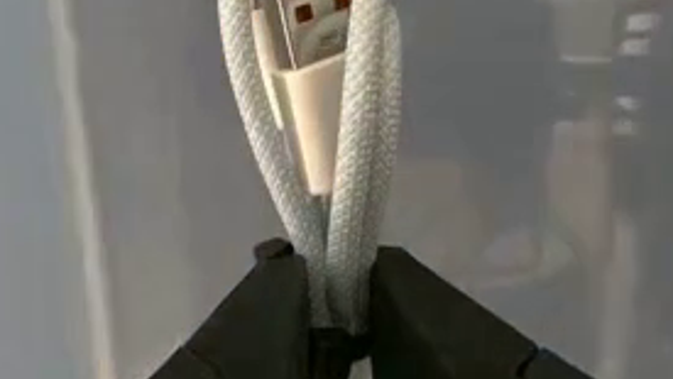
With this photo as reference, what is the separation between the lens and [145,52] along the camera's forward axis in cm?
14.7

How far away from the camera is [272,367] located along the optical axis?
71 mm

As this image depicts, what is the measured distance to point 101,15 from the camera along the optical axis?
14.5 centimetres

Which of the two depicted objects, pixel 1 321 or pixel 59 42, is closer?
pixel 59 42

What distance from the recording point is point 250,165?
153 millimetres

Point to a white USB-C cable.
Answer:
(314, 99)

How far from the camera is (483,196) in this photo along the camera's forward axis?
5.94 inches

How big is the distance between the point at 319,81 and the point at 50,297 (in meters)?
0.098

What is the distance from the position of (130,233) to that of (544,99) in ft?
0.279

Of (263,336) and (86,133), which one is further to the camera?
(86,133)

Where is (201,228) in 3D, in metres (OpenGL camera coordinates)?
(-0.028, -0.008, -0.159)

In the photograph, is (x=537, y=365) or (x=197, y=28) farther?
(x=197, y=28)

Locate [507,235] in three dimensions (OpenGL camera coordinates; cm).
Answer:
(3.2, -0.8, -15.3)

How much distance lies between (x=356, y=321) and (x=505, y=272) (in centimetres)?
6.2

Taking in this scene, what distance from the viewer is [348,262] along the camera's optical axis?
10.0cm

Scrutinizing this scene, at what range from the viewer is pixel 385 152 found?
10.1 cm

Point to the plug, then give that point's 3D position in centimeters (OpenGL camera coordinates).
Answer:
[307,8], at (-0.4, 2.4, -10.2)

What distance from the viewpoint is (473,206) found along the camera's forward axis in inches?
5.97

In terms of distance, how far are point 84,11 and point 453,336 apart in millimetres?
101
